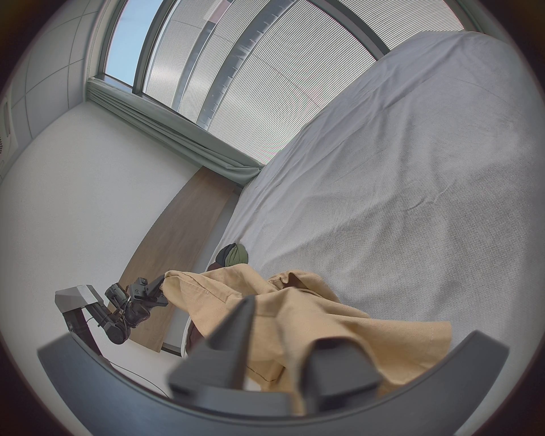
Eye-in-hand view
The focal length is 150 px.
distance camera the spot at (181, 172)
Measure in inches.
About 47.2 inches
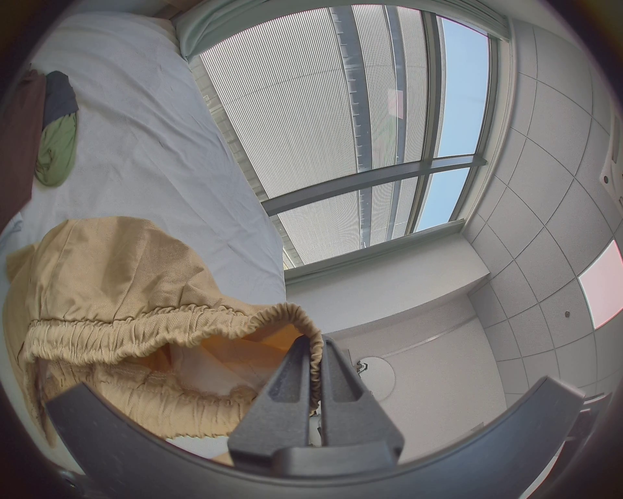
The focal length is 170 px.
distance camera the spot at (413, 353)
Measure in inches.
About 75.6 inches
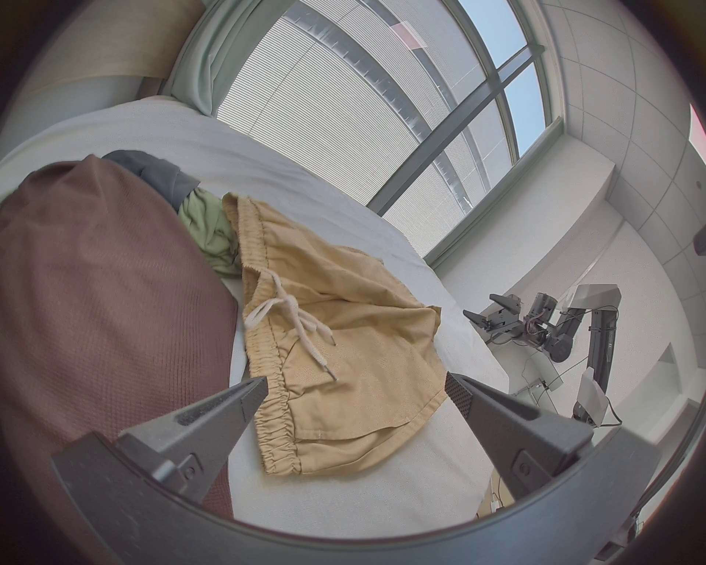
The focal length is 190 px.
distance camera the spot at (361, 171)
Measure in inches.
About 51.2 inches
